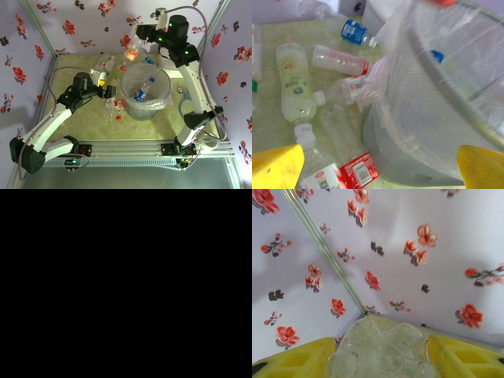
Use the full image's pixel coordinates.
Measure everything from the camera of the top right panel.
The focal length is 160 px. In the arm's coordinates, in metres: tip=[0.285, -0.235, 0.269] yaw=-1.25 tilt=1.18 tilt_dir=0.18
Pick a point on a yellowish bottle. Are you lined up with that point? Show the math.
Yellowish bottle: at (293, 89)
Spot straight below the gripper: (339, 182)
Error right in the picture ≈ -0.115 m
Error up in the picture ≈ 0.153 m
Picture right, in the arm's axes = (cos(yaw), sin(yaw)) = (cos(-1.25), sin(-1.25)) = (0.315, -0.949)
Picture up, in the arm's axes = (-sin(yaw), cos(yaw)) = (0.949, 0.315)
Move = error right * picture right + error up * picture up = -0.115 * (0.315, -0.949) + 0.153 * (0.949, 0.315) = (0.109, 0.157) m
Goal = tip + move = (0.285, -0.235) + (0.109, 0.157) = (0.394, -0.078) m
Length of the move = sqrt(0.109^2 + 0.157^2) = 0.191 m
Lined up (within 0.02 m)? 0.191 >= 0.02, so no
